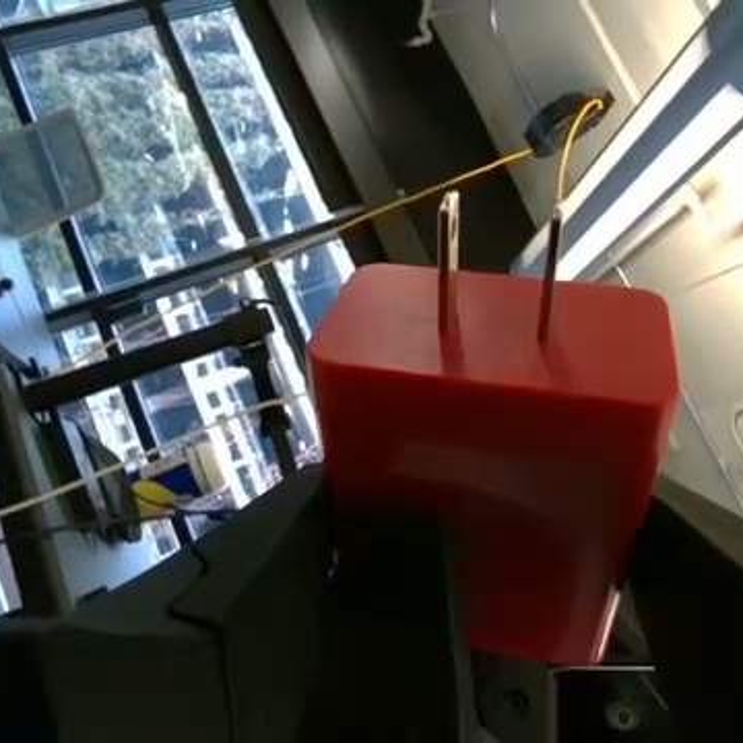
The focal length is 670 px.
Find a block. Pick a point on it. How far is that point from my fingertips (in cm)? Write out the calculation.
Where the fingertips would meet: at (472, 495), depth ~ 11.0 cm
Block: at (494, 430), depth ~ 8.4 cm
Ahead = object depth - fingertip depth = 8.4 - 11.0 = -2.6 cm
Right of the fingertips ~ 0.0 cm
Down from the fingertips ~ -1.3 cm
Distance = sqrt(ahead**2 + right**2 + down**2) = sqrt((-2.6)**2 + 0.0**2 + (-1.3)**2) = 2.9 cm
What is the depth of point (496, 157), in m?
3.596
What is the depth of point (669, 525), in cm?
8.5
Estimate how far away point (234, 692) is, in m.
0.064
